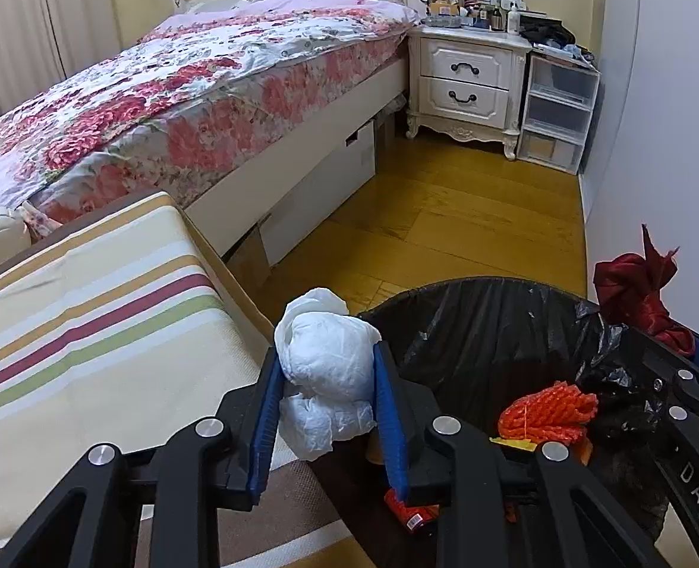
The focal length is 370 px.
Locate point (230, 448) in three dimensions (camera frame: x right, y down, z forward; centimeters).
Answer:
(-2.6, 3.7, 7.2)

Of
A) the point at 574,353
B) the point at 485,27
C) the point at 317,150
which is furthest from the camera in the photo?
the point at 485,27

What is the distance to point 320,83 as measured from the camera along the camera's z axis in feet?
2.931

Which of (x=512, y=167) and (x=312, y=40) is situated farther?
(x=512, y=167)

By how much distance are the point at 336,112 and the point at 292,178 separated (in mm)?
282

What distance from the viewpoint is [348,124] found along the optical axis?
3.692 ft

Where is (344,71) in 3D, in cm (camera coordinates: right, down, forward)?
(-0.7, -64.3, 97.6)

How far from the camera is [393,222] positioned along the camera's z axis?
1222 millimetres

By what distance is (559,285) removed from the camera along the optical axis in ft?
3.230

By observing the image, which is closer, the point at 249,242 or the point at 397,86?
the point at 249,242

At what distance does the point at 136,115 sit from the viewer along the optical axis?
0.496m

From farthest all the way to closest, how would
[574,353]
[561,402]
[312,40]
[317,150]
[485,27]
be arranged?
[485,27] → [317,150] → [312,40] → [574,353] → [561,402]

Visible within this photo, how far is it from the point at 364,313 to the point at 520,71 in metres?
1.465

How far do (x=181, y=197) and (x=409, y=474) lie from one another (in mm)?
672

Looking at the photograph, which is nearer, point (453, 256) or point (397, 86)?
point (453, 256)

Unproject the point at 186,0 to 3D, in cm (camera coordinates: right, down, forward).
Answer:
(-114.5, -203.8, 183.3)

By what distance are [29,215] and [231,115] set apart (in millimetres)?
449

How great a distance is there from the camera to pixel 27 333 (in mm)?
172

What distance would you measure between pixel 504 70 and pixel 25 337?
5.388ft

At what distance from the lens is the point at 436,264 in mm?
1077

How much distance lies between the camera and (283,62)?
29.24 inches

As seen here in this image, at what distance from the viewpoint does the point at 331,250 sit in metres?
1.137

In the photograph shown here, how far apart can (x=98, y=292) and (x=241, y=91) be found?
614 millimetres
